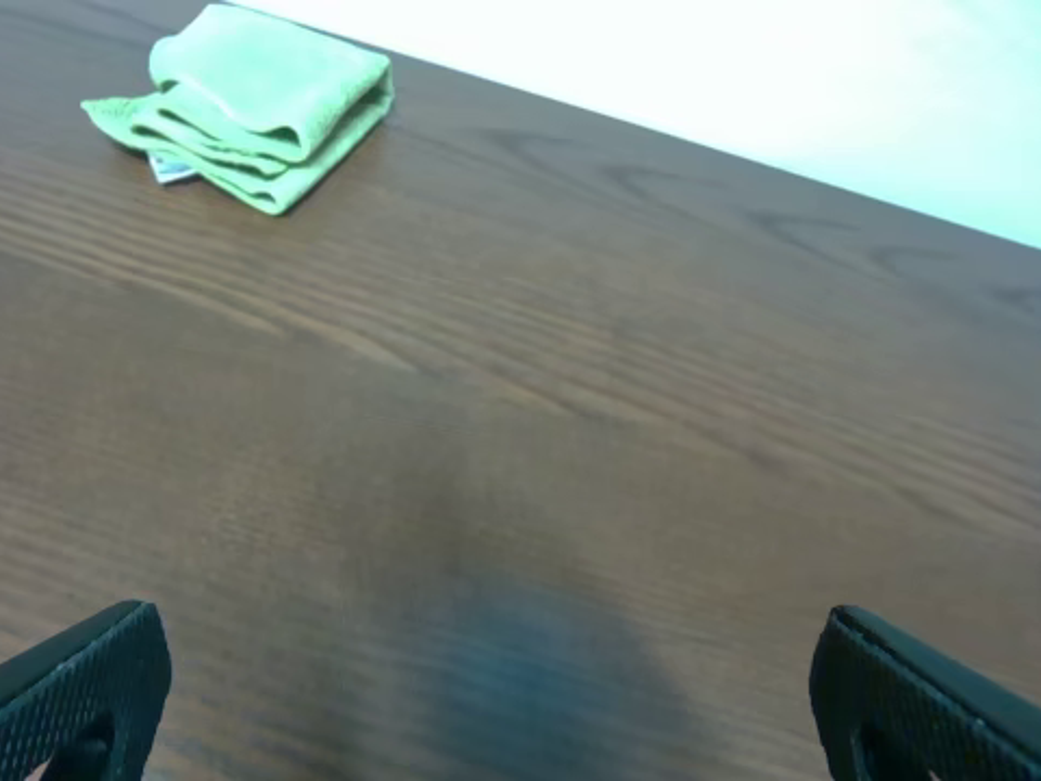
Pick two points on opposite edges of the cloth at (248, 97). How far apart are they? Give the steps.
Real size ~ 12.4 cm
Endpoints: (152, 52), (352, 146)
Apparent size = sqrt((352 - 152)**2 + (146 - 52)**2) = 221 px
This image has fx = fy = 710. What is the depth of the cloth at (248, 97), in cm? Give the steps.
Depth = focal length * real size / apparent size = 710 * 12.4 / 221 = 39.8 cm
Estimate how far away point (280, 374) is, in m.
0.301
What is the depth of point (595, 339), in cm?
36.6
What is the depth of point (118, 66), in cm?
44.9
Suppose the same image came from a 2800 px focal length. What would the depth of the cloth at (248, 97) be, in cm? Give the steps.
Depth = focal length * real size / apparent size = 2800 * 12.4 / 221 = 157.1 cm
